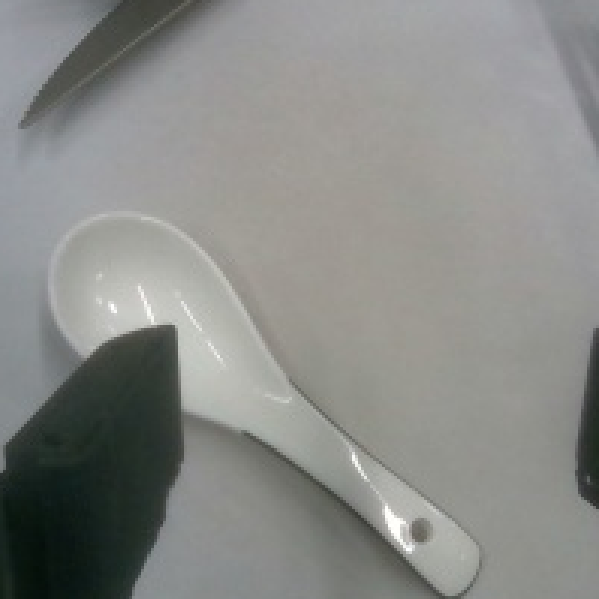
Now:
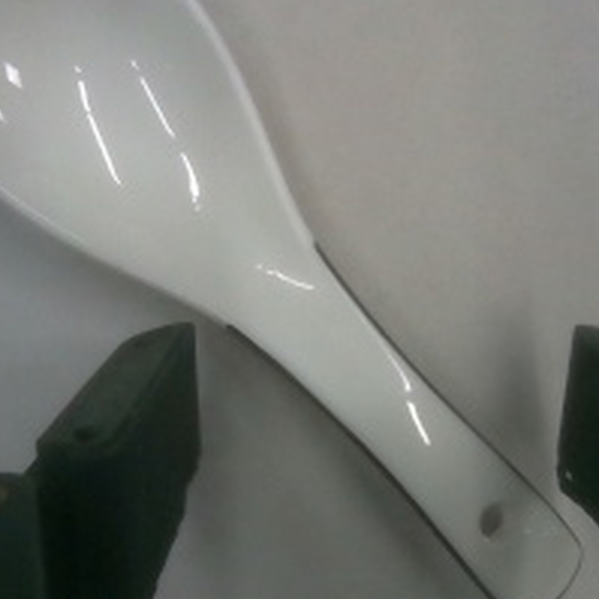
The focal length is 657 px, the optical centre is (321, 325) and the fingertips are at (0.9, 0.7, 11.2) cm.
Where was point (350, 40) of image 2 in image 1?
[293, 260]
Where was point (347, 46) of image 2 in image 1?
[292, 263]
